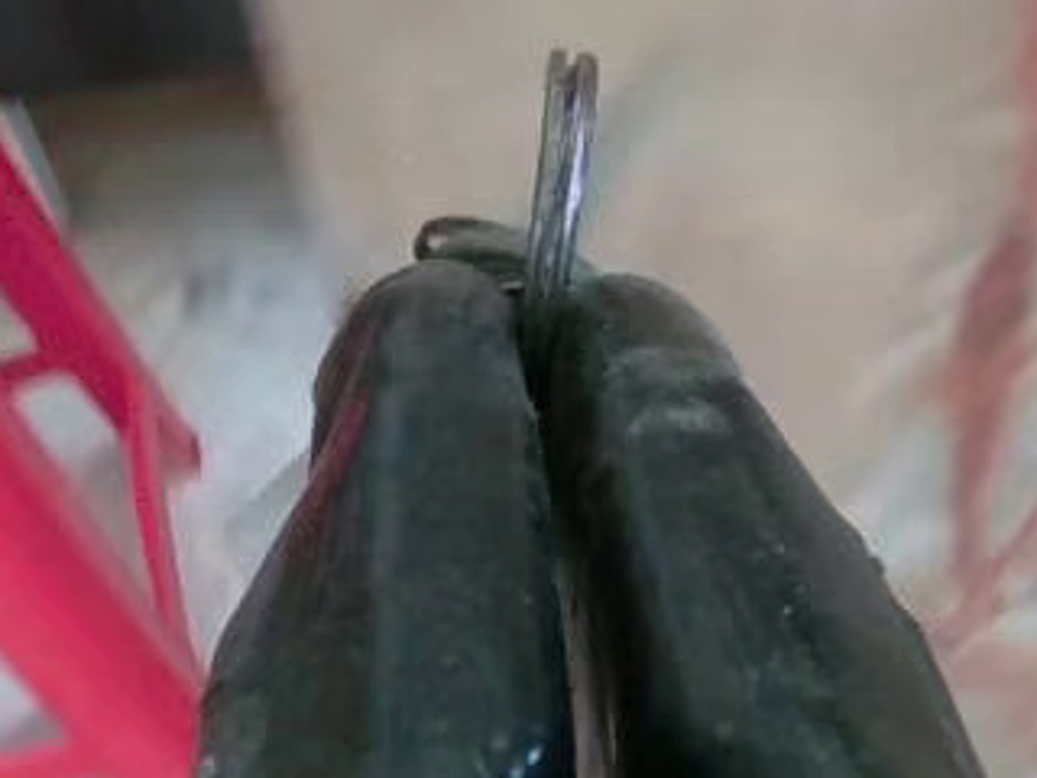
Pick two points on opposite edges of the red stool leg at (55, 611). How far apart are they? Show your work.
Actual size ≈ 7.2 cm
Endpoints: (2, 651), (119, 565)
Size in pixels = √((119 − 2)² + (651 − 565)²) = 145 px
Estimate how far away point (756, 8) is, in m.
0.212
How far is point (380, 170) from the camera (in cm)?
22.4
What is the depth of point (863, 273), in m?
0.254
